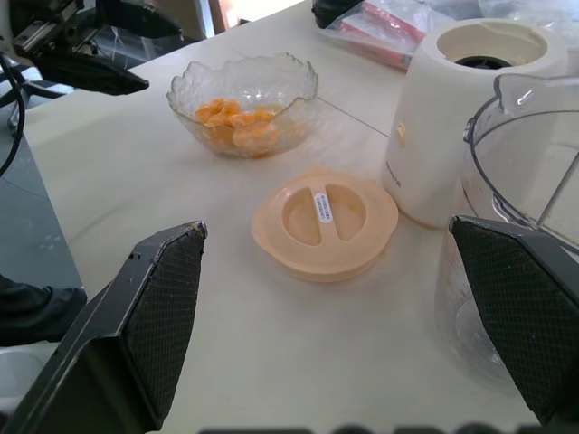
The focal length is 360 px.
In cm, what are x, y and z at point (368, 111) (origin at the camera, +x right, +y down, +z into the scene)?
(11.4, -14.3, 49.4)

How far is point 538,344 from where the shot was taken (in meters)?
0.066

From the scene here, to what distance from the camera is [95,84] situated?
0.839 ft

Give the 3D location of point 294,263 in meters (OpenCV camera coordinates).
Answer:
(0.007, 0.044, 0.316)

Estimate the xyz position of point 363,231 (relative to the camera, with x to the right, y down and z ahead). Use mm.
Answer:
(70, 16, 326)

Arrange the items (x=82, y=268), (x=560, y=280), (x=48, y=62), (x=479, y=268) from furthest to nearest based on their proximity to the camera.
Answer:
(x=82, y=268)
(x=48, y=62)
(x=479, y=268)
(x=560, y=280)

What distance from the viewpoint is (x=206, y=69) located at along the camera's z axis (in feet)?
1.573

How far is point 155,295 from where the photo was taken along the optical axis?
0.067m

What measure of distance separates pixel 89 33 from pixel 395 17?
18.15 inches

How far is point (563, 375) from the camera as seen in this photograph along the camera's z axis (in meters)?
0.062

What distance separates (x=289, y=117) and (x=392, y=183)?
137 mm

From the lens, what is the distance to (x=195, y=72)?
46.9 cm

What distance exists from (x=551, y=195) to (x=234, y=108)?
0.369 m

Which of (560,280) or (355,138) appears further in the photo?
(355,138)

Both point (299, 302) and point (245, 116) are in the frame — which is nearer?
point (299, 302)

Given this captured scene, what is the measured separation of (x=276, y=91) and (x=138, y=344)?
49.0cm

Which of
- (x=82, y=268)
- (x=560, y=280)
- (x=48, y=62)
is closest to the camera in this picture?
(x=560, y=280)

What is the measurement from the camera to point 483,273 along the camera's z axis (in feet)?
0.279

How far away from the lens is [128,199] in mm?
423

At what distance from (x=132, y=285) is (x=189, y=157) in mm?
414

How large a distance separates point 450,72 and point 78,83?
27.1 cm

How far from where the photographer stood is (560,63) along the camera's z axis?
25.7 centimetres
